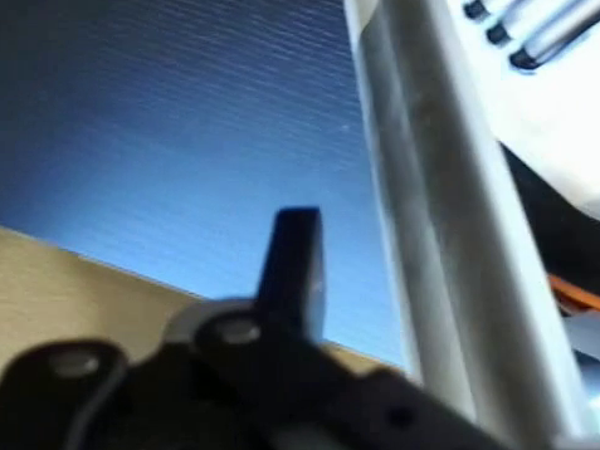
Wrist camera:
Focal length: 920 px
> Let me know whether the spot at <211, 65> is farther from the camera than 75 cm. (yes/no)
No.
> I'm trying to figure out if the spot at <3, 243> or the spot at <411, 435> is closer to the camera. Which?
The spot at <411, 435>.
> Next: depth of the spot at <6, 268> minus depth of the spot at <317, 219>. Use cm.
~47.8 cm.
